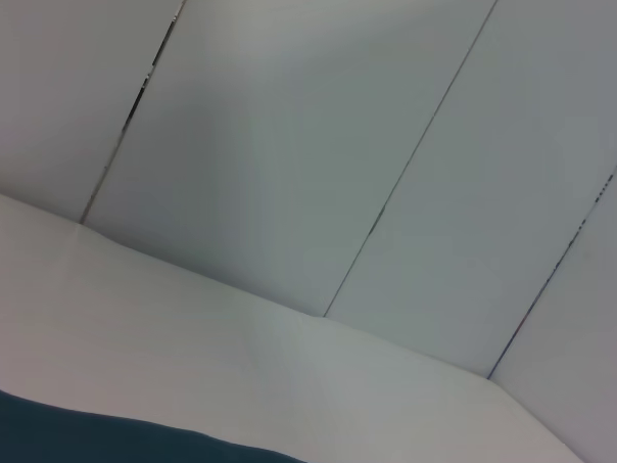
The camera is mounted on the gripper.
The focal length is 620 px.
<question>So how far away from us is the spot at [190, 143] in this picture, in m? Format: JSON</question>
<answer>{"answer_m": 0.846}</answer>
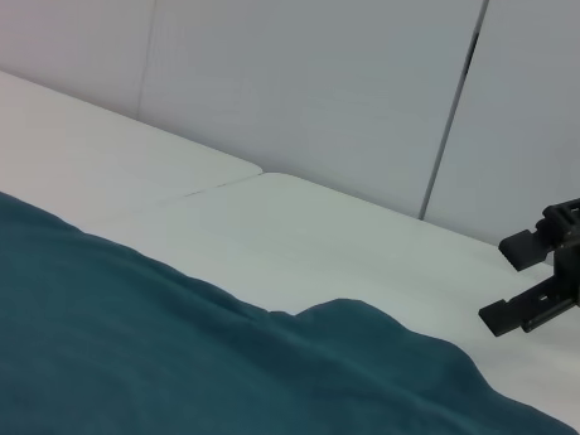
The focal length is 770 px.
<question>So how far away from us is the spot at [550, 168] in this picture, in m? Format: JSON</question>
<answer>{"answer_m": 0.792}</answer>
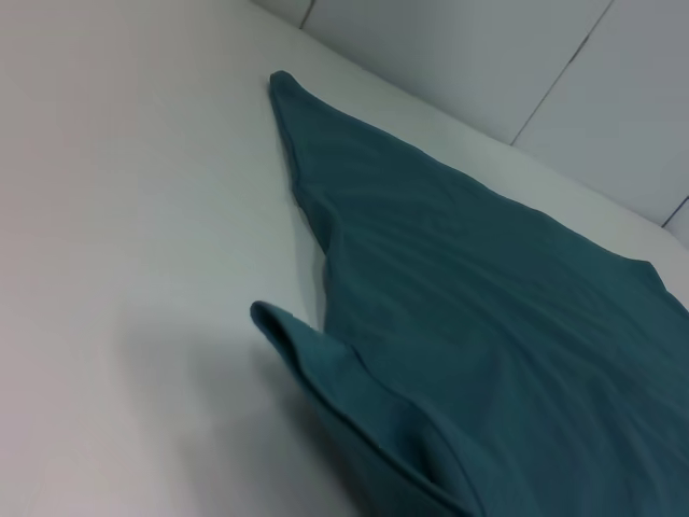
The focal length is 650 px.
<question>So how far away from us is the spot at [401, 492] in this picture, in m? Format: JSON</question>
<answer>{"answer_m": 0.241}</answer>
